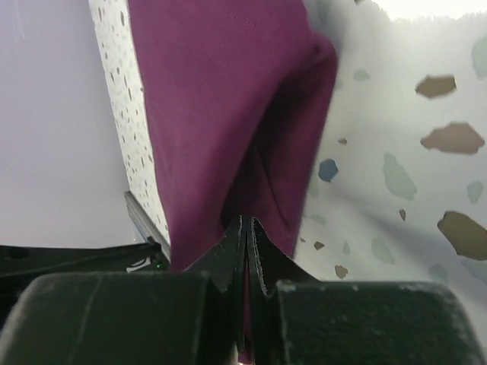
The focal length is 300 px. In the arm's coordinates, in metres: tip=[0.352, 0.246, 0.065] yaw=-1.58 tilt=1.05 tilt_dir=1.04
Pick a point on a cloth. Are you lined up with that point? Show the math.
Cloth: at (256, 91)
Where the gripper would land if lowered straight down: (320, 197)
Error right in the picture ≈ 0.000 m
Error up in the picture ≈ 0.063 m
Picture right, in the arm's axes = (cos(yaw), sin(yaw)) = (cos(-1.58), sin(-1.58)) = (-0.009, -1.000)
Picture up, in the arm's axes = (-sin(yaw), cos(yaw)) = (1.000, -0.009)
Move = error right × picture right + error up × picture up = 0.000 × (-0.009, -1.000) + 0.063 × (1.000, -0.009) = (0.063, -0.001) m
Goal = tip + move = (0.352, 0.246) + (0.063, -0.001) = (0.415, 0.245) m
Distance to move = √(0.063² + (-0.001)²) = 0.063 m
Lined up (within 0.02 m)? 0.063 ≥ 0.02, so no
